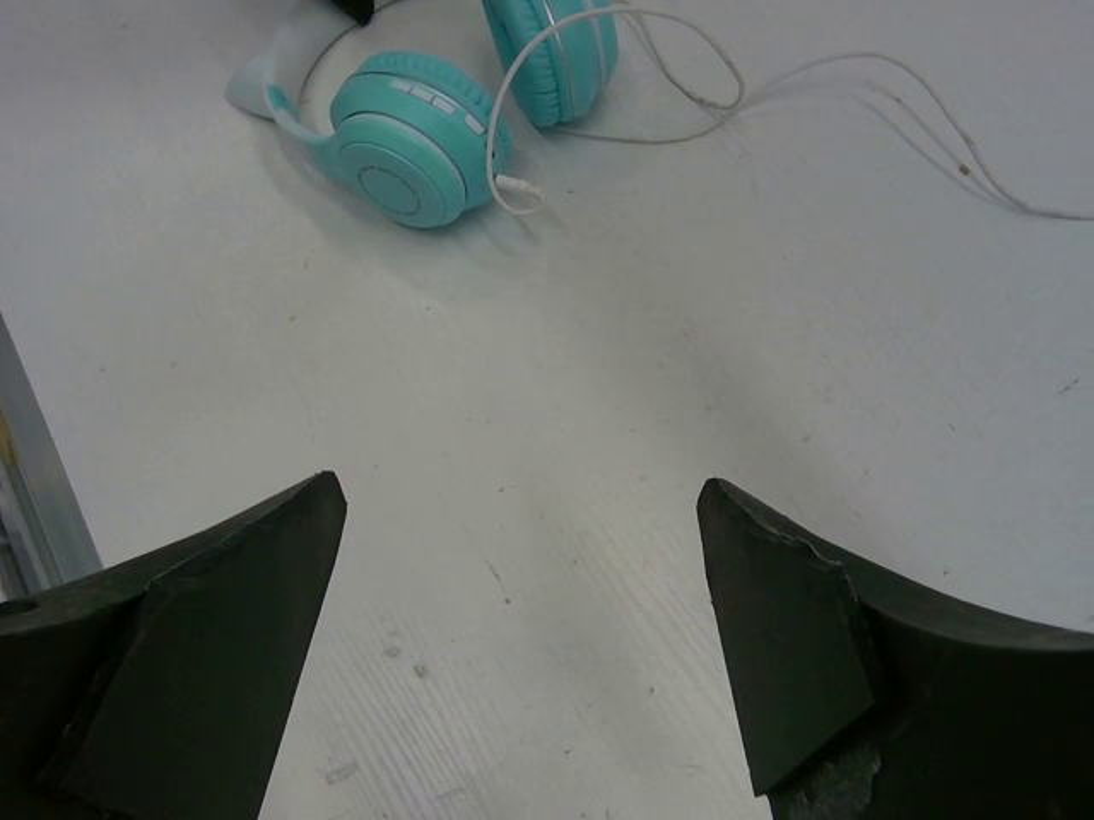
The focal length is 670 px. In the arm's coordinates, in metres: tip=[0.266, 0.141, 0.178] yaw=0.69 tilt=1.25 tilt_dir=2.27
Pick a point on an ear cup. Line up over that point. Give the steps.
Ear cup: at (407, 115)
Where the gripper would land: (545, 585)
Gap right in the picture ≈ -0.061 m
Gap up in the picture ≈ 0.197 m
Picture right, in the arm's axes = (cos(yaw), sin(yaw)) = (cos(0.69), sin(0.69)) = (0.771, 0.637)
Picture up, in the arm's axes = (-sin(yaw), cos(yaw)) = (-0.637, 0.771)
Move = gap right * picture right + gap up * picture up = -0.061 * (0.771, 0.637) + 0.197 * (-0.637, 0.771) = (-0.173, 0.113) m
New position = tip + move = (0.266, 0.141) + (-0.173, 0.113) = (0.093, 0.254) m
Length of the move = sqrt((-0.173)^2 + 0.113^2) = 0.207 m
Already lined up (within 0.02 m)? 0.207 >= 0.02, so no
